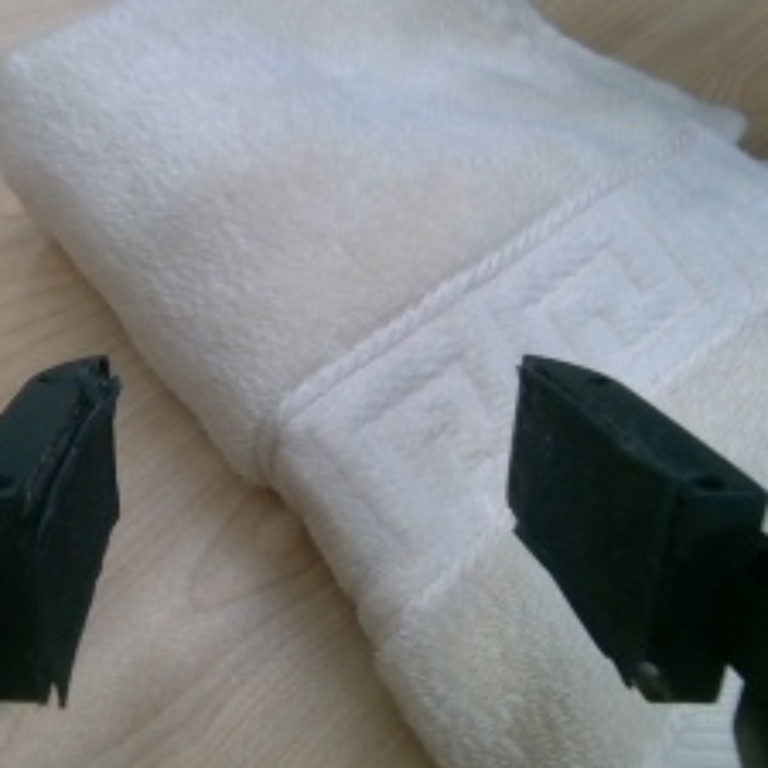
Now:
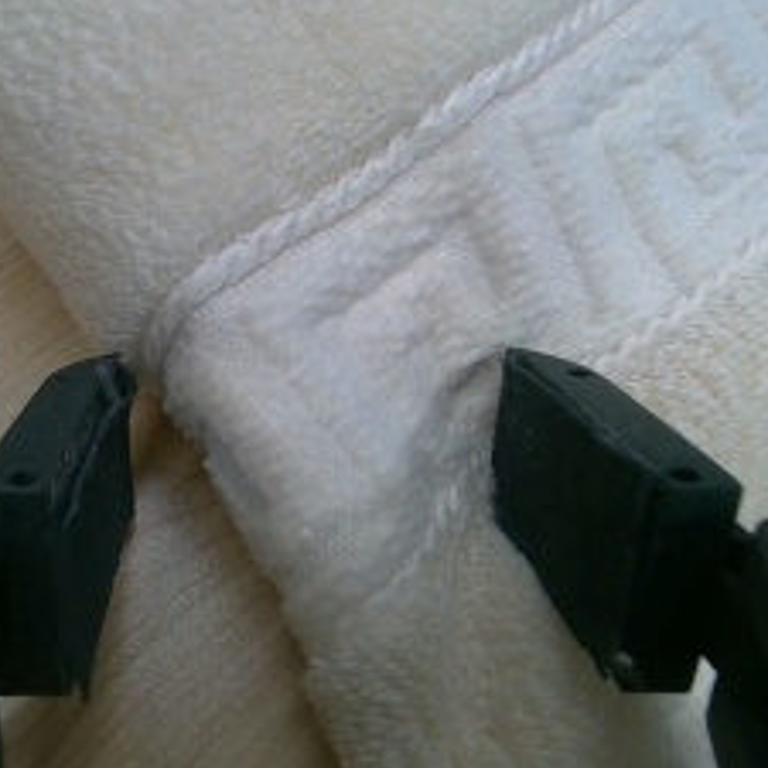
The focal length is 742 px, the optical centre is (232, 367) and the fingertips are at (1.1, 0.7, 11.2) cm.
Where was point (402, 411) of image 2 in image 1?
[428, 484]
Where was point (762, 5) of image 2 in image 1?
[655, 223]
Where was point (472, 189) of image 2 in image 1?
[462, 341]
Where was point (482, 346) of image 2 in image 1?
[482, 442]
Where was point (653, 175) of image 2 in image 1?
[587, 333]
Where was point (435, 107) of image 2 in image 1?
[430, 293]
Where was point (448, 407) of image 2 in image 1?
[461, 482]
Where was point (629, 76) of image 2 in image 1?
[563, 271]
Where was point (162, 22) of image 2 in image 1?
[253, 255]
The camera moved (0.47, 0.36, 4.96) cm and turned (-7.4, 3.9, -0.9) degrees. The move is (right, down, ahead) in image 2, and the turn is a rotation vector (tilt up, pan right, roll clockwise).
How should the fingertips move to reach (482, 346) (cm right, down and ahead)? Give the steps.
Match in image 1: (482, 442)
Lens distortion: small
With the camera's turn undone = (482, 442) rotated by (7.4, -3.9, 0.9) degrees = (425, 349)
Disparity in x = 425 - 482 = -57 px
Pixels from centre = 425 - 232 = 193 px
Depth = (focal length × move right - pixels from centre × move ahead) / disparity = (742 × 0.47 - 193 × 4.96) / (-57) = (348.74 - 957.28) / (-57) = -608.54 / (-57) = 10.7 cm
Right of the camera = (x - centre x) × depth / focal length = (482 - 232) × 10.7 / 742 = 3.6 cm
Down from the camera = (y - centre y) × depth / focal length = (346 - 367) × 10.7 / 742 = -0.3 cm
Offset = (right, down, depth) - fingertips = (3.6, -0.3, 10.7) - (1.1, 0.7, 11.2) = (2.5, -1.0, -0.5) cm
Is that point where the fingertips would close? maybe
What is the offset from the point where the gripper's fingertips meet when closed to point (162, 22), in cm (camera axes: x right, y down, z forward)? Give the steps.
Match in image 1: (253, 255)
Lens distortion: small
With the camera's turn undone = (253, 255) rotated by (7.4, -3.9, 0.9) degrees = (205, 154)
Disparity in y = 154 - 22 = 132 px
Pixels from centre = 154 - 367 = -213 px
Depth = (focal length × move down - pixels from centre × move ahead) / disparity = (742 × 0.36 - (-213) × 4.96) / 132 = (267.12 - (-1056.48)) / 132 = 1323.6 / 132 = 10.0 cm
Right of the camera = (x - centre x) × depth / focal length = (162 - 232) × 10.0 / 742 = -0.9 cm
Down from the camera = (y - centre y) × depth / focal length = (22 - 367) × 10.0 / 742 = -4.6 cm
Offset = (right, down, depth) - fingertips = (-0.9, -4.6, 10.0) - (1.1, 0.7, 11.2) = (-2.0, -5.3, -1.2) cm
Is that point where the fingertips would close? no
